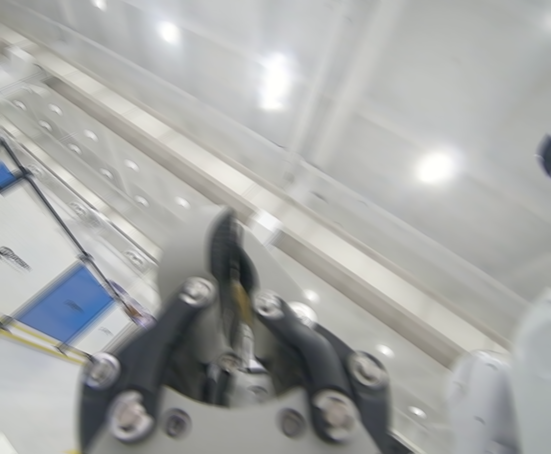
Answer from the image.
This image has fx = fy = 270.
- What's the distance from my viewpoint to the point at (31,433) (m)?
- From the viewpoint of this photo, the point at (31,433) is 1.53 metres away.
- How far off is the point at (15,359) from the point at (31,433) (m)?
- The distance separating the point at (31,433) and the point at (15,359) is roughly 0.96 metres.
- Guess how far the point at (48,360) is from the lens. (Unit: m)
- The z-distance from the camera to the point at (48,360) is 2.79 metres.
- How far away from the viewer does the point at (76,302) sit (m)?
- From the lens, the point at (76,302) is about 3.27 metres away.
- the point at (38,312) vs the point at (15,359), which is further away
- Of the point at (38,312) and the point at (15,359), the one sitting further away is the point at (38,312).
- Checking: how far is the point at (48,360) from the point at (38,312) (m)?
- A string stretched from the point at (48,360) to the point at (38,312) would measure 0.59 metres.
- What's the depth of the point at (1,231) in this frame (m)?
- The point at (1,231) lies at roughly 1.95 metres from the camera.
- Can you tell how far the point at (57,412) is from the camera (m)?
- Seen from the camera, the point at (57,412) lies at a depth of 2.08 metres.
